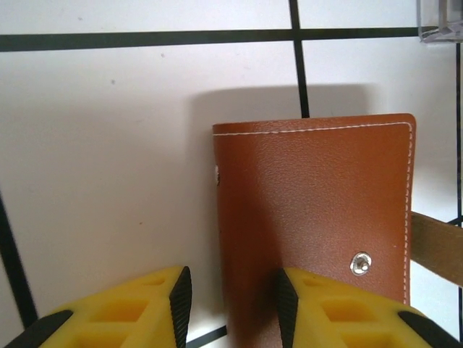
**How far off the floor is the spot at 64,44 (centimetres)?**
0.0

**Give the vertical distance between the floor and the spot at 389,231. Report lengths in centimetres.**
2.2

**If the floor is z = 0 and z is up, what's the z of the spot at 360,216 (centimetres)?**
2.0

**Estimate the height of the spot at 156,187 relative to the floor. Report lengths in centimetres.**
0.0

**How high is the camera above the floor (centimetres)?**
8.8

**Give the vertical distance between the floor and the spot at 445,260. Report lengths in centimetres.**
3.2

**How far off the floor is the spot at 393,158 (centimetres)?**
2.3

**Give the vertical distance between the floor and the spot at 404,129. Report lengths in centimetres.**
2.4

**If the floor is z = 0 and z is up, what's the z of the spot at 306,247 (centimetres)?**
1.7

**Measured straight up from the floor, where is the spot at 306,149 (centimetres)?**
1.9

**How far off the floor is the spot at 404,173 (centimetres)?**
2.4

